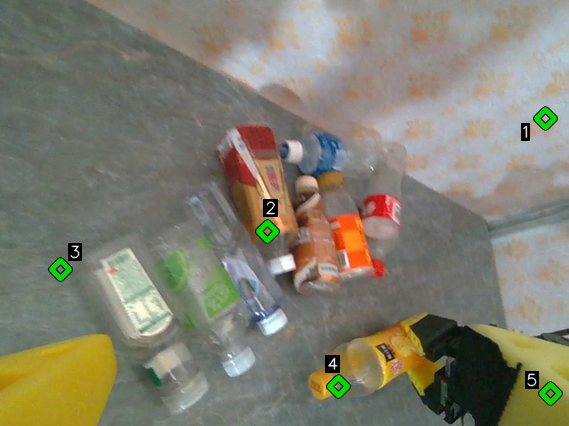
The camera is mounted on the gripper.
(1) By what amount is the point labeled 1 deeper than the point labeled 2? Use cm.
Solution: 15.0 centimetres
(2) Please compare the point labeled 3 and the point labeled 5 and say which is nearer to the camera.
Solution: The point labeled 5
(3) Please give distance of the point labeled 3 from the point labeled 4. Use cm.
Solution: 32.2 centimetres
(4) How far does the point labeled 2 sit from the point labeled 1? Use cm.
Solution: 49.1 centimetres
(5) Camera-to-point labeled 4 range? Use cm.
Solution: 40.7 centimetres
